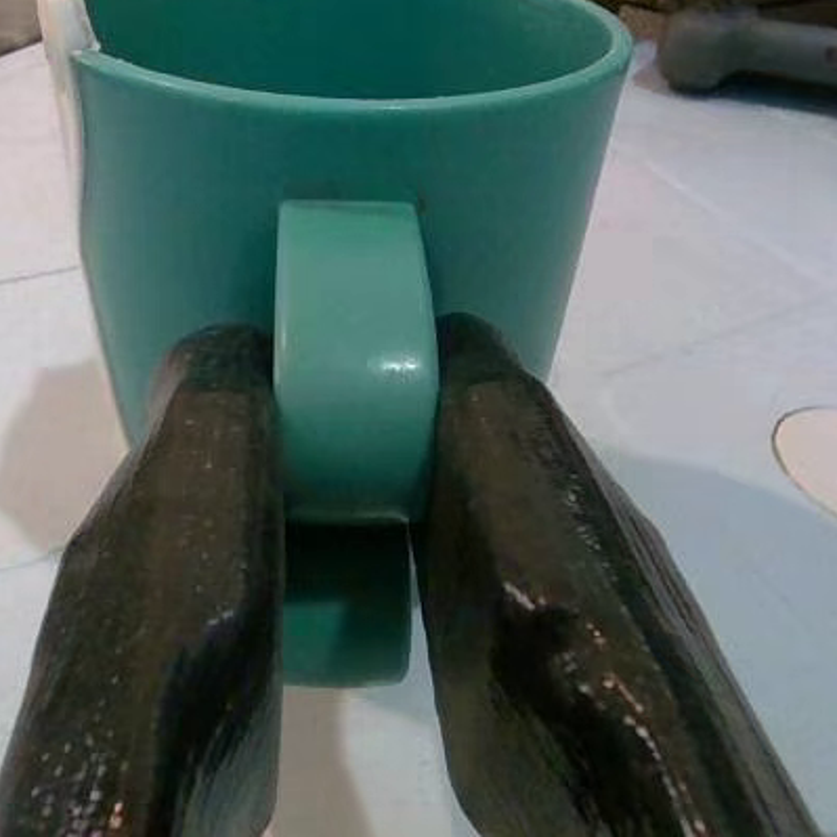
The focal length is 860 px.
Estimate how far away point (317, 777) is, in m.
0.131
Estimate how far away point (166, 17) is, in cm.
15.5
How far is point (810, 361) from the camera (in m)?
0.235
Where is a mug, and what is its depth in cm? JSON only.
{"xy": [332, 154], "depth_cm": 9.2}
